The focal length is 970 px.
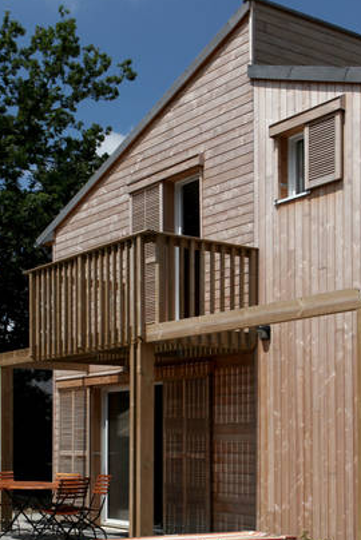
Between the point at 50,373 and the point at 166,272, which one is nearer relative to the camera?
the point at 166,272

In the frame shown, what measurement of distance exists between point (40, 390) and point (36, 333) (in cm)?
1176

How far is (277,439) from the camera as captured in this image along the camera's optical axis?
10705mm

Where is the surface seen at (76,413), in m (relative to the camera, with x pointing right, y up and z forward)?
(-1.65, -2.29, 15.39)

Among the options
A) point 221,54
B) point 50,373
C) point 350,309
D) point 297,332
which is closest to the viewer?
point 350,309

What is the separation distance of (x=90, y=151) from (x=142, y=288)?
16671 mm

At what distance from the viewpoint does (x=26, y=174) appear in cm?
2614

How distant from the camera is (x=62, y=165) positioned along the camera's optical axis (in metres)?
26.3

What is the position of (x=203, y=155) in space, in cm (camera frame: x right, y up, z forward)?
(31, 150, 1274)

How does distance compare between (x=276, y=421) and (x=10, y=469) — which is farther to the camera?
(x=10, y=469)

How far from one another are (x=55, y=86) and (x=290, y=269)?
57.8 ft

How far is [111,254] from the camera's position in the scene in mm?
11818

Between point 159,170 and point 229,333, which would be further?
point 159,170

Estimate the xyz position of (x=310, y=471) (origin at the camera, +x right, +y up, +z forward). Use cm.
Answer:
(138, -214, 1015)

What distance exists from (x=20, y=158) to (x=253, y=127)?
46.2 feet

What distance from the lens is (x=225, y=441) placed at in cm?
1167

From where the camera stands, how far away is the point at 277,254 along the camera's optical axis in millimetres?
11131

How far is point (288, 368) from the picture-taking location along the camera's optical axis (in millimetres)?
10629

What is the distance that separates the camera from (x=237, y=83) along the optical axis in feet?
39.7

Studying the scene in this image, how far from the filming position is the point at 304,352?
34.1 ft

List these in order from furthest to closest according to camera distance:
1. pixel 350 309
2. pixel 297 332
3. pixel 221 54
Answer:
pixel 221 54
pixel 297 332
pixel 350 309

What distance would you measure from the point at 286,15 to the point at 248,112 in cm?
154

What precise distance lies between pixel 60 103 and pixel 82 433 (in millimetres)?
14083
